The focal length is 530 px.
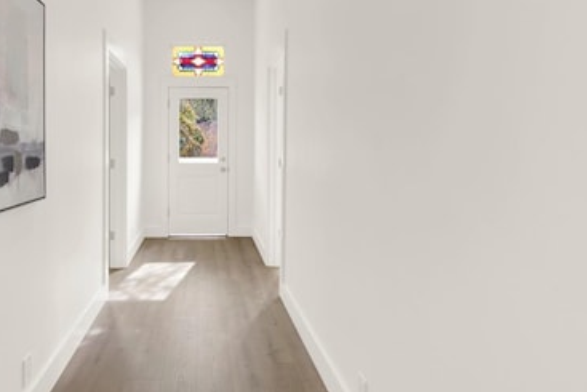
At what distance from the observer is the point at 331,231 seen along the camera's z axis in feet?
9.05

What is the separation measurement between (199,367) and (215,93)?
4.13 metres

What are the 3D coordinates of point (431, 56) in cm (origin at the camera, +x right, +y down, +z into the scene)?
(39, -41, 158)

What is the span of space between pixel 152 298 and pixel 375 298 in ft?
8.35

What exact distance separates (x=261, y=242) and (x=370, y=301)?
3.73 metres

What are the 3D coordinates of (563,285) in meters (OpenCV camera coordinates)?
(0.48, 0.16, 1.06)

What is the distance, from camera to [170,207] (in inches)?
257

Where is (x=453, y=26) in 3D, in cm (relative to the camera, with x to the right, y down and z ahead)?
(41, -45, 144)

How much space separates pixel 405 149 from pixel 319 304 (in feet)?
4.97

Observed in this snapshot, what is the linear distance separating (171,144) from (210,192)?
773 millimetres

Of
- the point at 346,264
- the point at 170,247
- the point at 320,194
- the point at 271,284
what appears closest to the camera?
the point at 346,264

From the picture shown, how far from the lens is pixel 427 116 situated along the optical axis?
5.31 feet

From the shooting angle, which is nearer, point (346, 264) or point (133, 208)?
point (346, 264)

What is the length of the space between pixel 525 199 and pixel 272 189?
4138 mm

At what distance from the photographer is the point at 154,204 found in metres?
6.51

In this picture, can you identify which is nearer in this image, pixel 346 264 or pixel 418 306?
pixel 418 306

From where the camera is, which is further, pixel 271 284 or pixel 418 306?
pixel 271 284

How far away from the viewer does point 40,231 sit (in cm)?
236

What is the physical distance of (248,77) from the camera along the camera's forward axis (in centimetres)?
649

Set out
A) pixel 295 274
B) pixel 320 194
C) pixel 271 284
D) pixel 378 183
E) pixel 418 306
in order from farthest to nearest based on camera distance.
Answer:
pixel 271 284 → pixel 295 274 → pixel 320 194 → pixel 378 183 → pixel 418 306

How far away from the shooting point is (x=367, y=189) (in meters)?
2.19

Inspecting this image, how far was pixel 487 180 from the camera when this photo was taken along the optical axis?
131 centimetres

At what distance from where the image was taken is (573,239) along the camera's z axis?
103 centimetres
